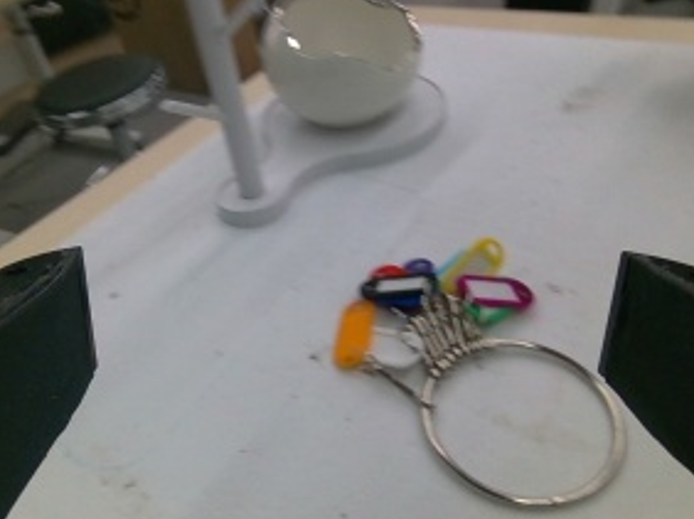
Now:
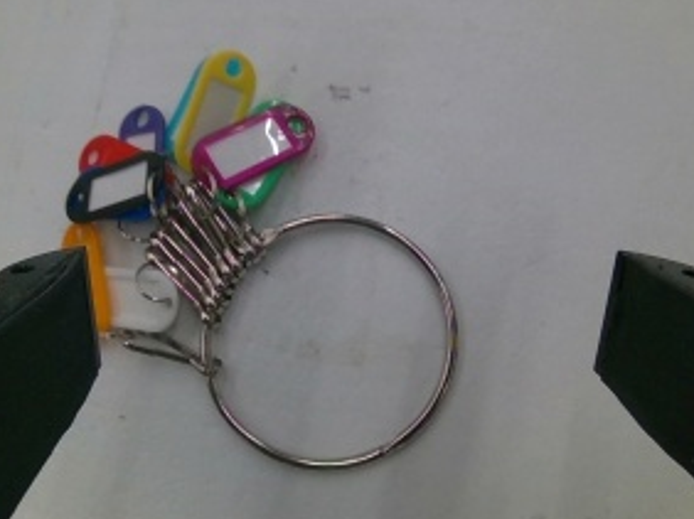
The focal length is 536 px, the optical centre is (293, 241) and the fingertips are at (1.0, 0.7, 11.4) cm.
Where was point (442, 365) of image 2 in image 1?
[605, 462]
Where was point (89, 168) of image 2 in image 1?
[379, 276]
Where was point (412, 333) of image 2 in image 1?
[585, 434]
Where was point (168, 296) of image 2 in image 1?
[417, 347]
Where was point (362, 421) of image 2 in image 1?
[535, 478]
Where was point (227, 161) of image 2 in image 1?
[479, 290]
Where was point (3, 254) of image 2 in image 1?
[299, 307]
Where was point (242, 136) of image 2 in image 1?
[490, 284]
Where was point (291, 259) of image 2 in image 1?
[501, 365]
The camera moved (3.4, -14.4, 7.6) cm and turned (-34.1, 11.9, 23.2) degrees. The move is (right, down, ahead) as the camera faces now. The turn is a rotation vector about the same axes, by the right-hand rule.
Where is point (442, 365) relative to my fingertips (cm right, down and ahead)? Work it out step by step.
Same point in image 1: (605, 462)
Lens distortion: small
Corrected for the turn = (605, 462) rotated by (34.1, -11.9, -23.2) degrees = (464, 26)
Parallax in y = 26 - 365 = -339 px
Pixels from centre = 26 - 241 = -215 px
Depth = (focal length × move down - pixels from centre × move ahead) / parallax = (536 × (-14.4) - (-215) × 7.6) / (-339) = (-7718.4 - (-1634)) / (-339) = -6084.4 / (-339) = 17.9 cm
Right of the camera = (x - centre x) × depth / focal length = (442 - 293) × 17.9 / 536 = 5.0 cm
Down from the camera = (y - centre y) × depth / focal length = (365 - 241) × 17.9 / 536 = 4.1 cm
From the fingertips = (right, down, depth) - fingertips = (5.0, 4.1, 17.9) - (1.0, 0.7, 11.4) = (4.0, 3.4, 6.5) cm
Between the fingers? no
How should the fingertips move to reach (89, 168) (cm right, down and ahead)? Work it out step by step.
Same point in image 1: (379, 276)
Lens distortion: small
Corrected for the turn = (379, 276) rotated by (34.1, -11.9, -23.2) degrees = (206, -83)
Parallax in y = -83 - 168 = -251 px
Pixels from centre = -83 - 241 = -324 px
Depth = (focal length × move down - pixels from centre × move ahead) / parallax = (536 × (-14.4) - (-324) × 7.6) / (-251) = (-7718.4 - (-2462.4)) / (-251) = -5256 / (-251) = 20.9 cm
Right of the camera = (x - centre x) × depth / focal length = (89 - 293) × 20.9 / 536 = -8.0 cm
Down from the camera = (y - centre y) × depth / focal length = (168 - 241) × 20.9 / 536 = -2.8 cm
From the fingertips = (right, down, depth) - fingertips = (-8.0, -2.8, 20.9) - (1.0, 0.7, 11.4) = (-9.0, -3.5, 9.5) cm
Between the fingers? no
